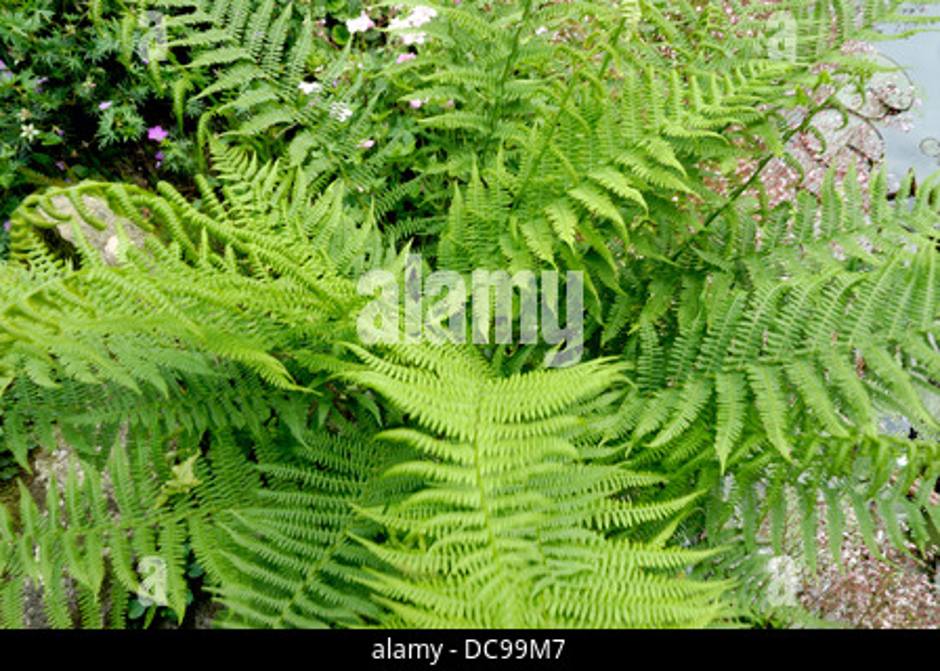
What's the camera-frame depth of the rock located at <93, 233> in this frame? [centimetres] 139 centimeters.
